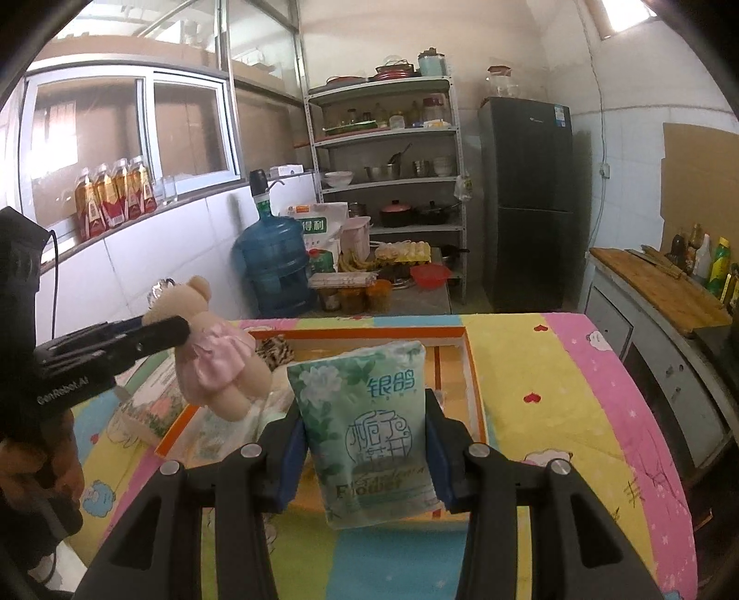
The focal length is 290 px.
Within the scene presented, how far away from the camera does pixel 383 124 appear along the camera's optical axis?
166.5 centimetres

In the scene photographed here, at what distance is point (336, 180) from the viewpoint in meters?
1.773

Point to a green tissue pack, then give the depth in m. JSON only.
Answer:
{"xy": [370, 429], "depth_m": 0.097}

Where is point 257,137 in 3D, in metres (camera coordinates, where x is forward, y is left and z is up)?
(1.315, 0.636, 1.088)

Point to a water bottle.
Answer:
[275, 267]

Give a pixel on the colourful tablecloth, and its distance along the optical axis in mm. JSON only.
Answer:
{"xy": [578, 392], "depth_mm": 235}

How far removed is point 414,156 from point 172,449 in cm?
219.0

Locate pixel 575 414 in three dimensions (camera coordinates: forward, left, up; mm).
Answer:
(214, -207, -91)

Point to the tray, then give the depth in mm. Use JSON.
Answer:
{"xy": [452, 377], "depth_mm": 292}

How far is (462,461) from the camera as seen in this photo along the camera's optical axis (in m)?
0.074

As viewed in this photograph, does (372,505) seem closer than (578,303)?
Yes

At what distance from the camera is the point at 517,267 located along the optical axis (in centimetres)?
164.3

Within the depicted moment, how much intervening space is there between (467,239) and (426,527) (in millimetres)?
2153

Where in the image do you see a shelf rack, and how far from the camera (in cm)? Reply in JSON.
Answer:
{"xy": [393, 152], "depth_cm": 184.4}

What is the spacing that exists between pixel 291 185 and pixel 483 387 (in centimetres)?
156.2

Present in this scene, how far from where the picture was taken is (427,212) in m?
1.844

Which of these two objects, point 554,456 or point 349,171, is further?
point 349,171

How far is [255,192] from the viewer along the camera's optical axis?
0.913 meters

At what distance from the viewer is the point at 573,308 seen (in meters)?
1.722

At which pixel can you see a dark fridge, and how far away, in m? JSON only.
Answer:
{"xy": [527, 203], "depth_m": 1.421}

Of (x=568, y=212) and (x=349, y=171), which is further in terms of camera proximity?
(x=349, y=171)

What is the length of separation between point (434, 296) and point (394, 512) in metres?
1.030

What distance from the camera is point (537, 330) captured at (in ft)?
1.125
